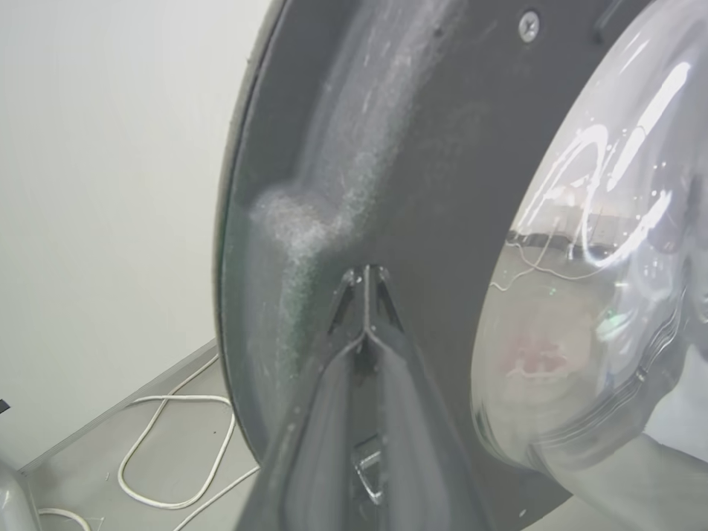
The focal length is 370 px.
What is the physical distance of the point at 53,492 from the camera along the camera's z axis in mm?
708

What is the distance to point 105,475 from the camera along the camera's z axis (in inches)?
28.42

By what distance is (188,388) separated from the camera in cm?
87.3

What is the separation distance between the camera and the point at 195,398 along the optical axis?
846 millimetres

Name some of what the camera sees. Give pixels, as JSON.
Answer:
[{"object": "white cable", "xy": [131, 452]}]

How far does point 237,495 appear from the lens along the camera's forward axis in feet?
2.081

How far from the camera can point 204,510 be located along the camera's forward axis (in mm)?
626
